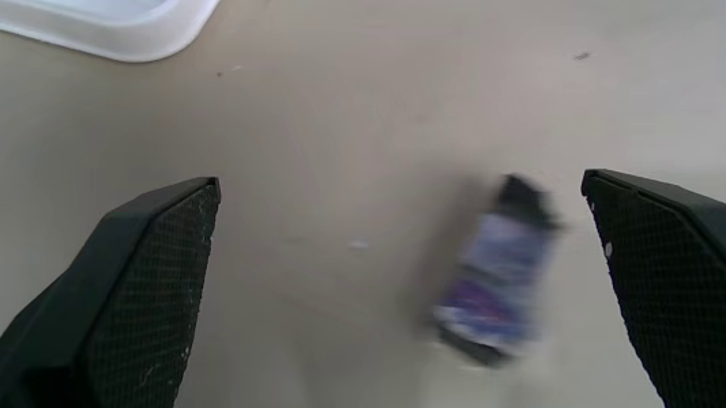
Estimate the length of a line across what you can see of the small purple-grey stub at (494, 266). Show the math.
Physical size ≈ 2.0 cm
Edges: (462, 251), (537, 288)
Size in the image = √((537 - 462)² + (288 - 251)²) = 84 px
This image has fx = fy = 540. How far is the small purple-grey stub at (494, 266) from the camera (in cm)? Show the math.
Distance = focal length · physical size / size in the image = 540 · 2.0 / 84 = 12.9 cm
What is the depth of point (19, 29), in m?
0.188
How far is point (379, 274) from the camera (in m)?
0.135
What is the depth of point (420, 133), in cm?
16.0
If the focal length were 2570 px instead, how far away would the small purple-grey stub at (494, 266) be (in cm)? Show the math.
Distance = focal length · physical size / size in the image = 2570 · 2.0 / 84 = 61.2 cm
